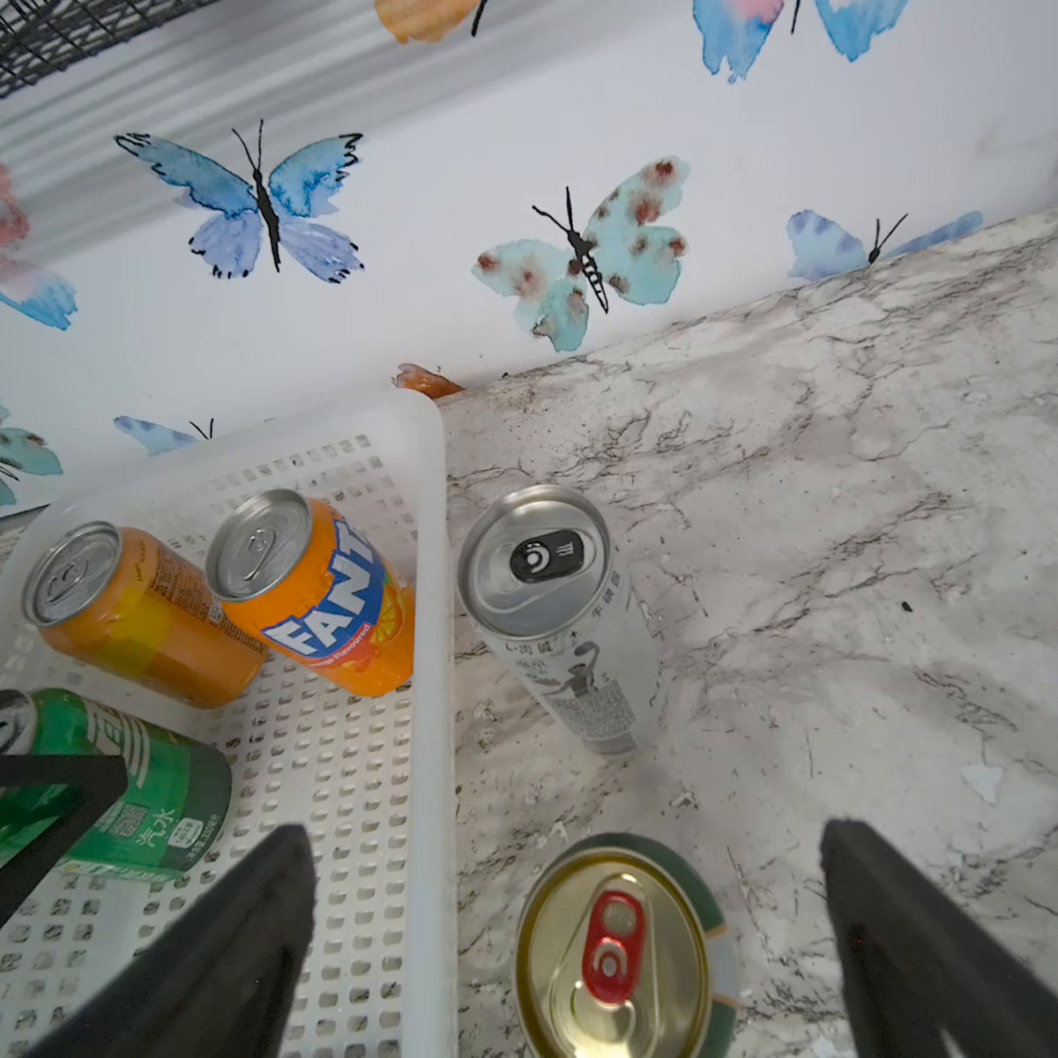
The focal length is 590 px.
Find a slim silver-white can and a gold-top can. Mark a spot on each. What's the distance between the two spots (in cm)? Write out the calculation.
Slim silver-white can: pixel (546, 589), depth ≈ 18.9 cm
Gold-top can: pixel (622, 949), depth ≈ 16.0 cm
Offset across the image ≈ 9.1 cm
Depth offset = 18.9 - 16.0 = 2.9 cm
Distance = √(offset across the image² + depth offset²) = √(9.1² + 2.9²) = 9.6 cm
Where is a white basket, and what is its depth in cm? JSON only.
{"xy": [340, 762], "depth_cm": 32.9}
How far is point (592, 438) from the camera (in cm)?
40.7
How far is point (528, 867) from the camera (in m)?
0.282
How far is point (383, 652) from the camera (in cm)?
30.4
